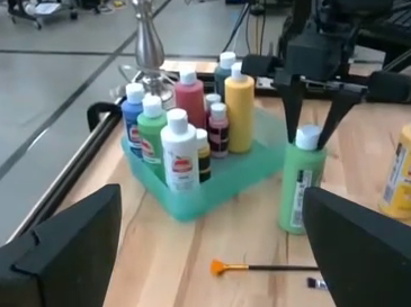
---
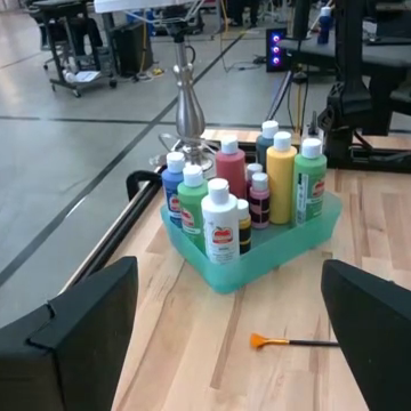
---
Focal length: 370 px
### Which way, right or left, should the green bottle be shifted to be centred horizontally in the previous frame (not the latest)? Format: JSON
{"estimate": "left"}

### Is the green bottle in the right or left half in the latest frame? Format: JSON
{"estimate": "right"}

